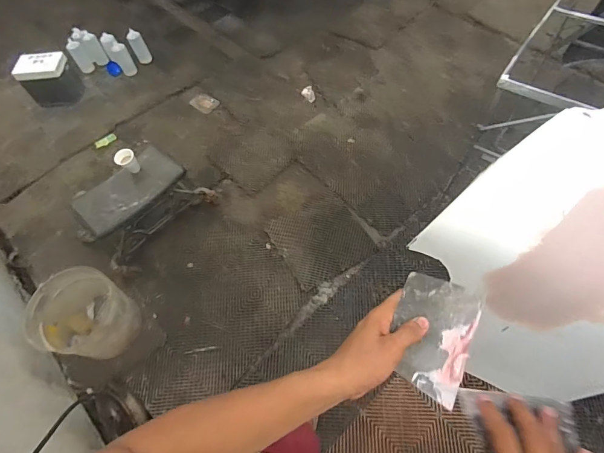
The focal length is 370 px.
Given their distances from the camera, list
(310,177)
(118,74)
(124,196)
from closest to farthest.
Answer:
(124,196)
(310,177)
(118,74)

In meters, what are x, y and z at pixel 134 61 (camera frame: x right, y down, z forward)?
(-1.122, -1.108, 2.534)

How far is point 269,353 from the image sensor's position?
1520 millimetres

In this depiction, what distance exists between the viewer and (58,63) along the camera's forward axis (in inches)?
88.75

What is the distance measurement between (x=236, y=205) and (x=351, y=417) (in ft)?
3.619

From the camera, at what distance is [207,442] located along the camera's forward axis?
0.380 meters

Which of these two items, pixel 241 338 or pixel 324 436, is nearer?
pixel 324 436

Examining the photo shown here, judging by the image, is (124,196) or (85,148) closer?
(124,196)

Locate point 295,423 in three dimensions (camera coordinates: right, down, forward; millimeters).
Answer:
(-7, 214, 408)

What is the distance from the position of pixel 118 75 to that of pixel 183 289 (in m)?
1.611

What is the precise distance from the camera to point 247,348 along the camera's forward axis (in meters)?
1.544

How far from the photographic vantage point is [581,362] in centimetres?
77.5

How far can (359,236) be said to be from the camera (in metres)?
1.776

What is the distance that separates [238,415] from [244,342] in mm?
1212

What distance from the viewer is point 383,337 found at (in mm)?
424

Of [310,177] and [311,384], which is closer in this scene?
[311,384]

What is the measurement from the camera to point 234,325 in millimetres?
1600

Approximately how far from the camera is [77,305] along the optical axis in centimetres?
156.9

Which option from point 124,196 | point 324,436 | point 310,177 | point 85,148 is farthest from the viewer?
point 85,148

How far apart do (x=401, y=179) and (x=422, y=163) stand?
0.143 meters

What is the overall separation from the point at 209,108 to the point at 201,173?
1.591 ft

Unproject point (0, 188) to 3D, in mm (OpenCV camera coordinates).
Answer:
(-1736, -218, 2201)

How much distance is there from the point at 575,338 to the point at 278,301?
1.098 metres
